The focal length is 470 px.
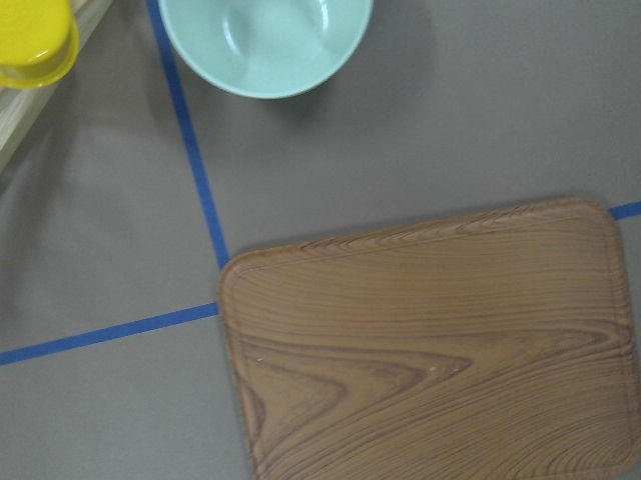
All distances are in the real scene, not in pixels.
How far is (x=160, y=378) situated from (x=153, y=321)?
46mm

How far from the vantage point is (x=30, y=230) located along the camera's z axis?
371 millimetres

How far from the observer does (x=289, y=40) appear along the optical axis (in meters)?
0.344

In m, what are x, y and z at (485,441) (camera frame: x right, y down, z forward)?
(0.125, 0.152, 0.354)

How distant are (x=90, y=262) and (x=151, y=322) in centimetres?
6.8

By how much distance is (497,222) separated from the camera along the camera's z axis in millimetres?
342

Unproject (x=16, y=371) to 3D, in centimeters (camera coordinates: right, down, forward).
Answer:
(-24.8, 10.5, 37.8)

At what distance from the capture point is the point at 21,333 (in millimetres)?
376

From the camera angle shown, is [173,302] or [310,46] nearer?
[310,46]

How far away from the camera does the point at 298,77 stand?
32.3 cm

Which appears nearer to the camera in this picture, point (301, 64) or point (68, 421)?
point (301, 64)

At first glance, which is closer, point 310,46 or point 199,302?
point 310,46

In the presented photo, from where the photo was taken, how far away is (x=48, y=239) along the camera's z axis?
0.371 meters

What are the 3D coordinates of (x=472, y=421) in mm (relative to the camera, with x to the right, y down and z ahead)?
(115, 136, 354)

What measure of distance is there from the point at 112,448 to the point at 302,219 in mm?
242

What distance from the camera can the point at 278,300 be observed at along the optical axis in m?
0.354

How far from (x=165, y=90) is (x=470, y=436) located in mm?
353

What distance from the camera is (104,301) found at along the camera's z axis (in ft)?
1.217

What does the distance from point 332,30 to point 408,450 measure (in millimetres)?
319

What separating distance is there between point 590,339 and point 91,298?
0.386 metres

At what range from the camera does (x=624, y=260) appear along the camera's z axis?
1.140 ft
